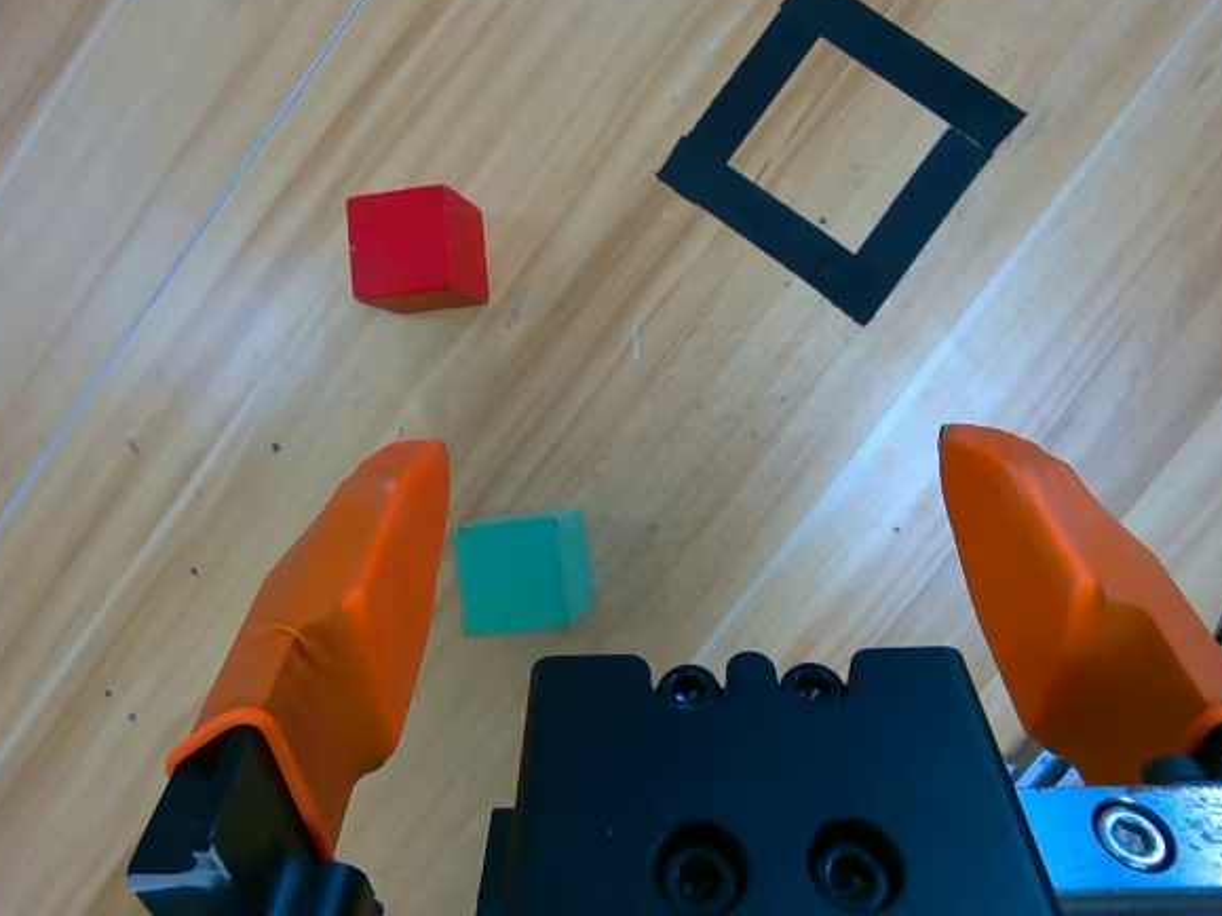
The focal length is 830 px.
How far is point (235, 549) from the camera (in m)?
0.360
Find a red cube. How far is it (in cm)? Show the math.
Pixel: (418, 239)
Edges: (352, 254), (484, 243)
Size in pixels = √((484 − 352)² + (254 − 243)²) = 132 px
True size ≈ 5.2 cm
Depth = focal length × true size / size in pixels = 830 × 5.2 / 132 = 32.7 cm
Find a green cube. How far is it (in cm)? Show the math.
Pixel: (526, 579)
Edges: (458, 581), (590, 567)
Size in pixels = √((590 − 458)² + (581 − 567)²) = 133 px
True size ≈ 5.0 cm
Depth = focal length × true size / size in pixels = 830 × 5.0 / 133 = 31.2 cm
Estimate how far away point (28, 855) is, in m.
0.372
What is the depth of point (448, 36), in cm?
35.1
